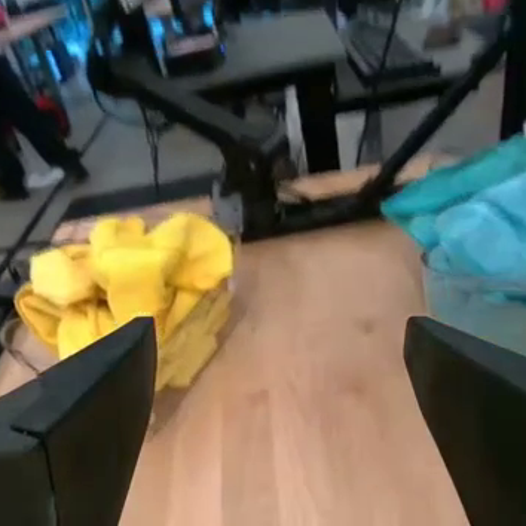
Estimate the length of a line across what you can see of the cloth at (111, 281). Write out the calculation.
Physical size ≈ 21.7 cm
Endpoints: (34, 257), (225, 317)
Size in the image = √((225 - 34)² + (317 - 257)²) = 200 px
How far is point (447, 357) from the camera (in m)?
0.089
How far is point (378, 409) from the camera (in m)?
0.445
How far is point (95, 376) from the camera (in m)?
0.075
